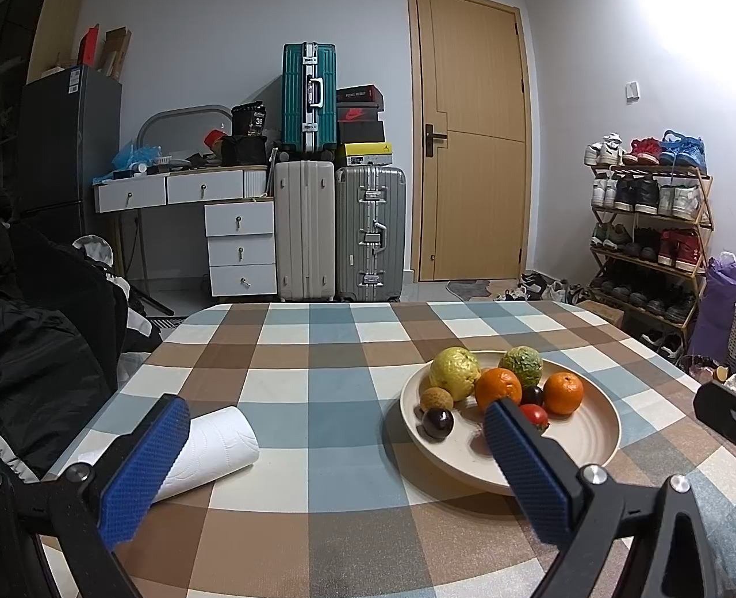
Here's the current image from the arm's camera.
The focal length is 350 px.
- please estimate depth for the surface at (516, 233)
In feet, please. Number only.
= 8.2
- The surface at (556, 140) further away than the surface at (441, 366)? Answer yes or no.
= yes
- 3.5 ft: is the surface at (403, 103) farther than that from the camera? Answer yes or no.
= yes
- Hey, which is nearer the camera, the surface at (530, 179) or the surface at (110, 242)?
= surface at (110, 242)
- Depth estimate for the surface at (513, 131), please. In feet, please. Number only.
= 7.4
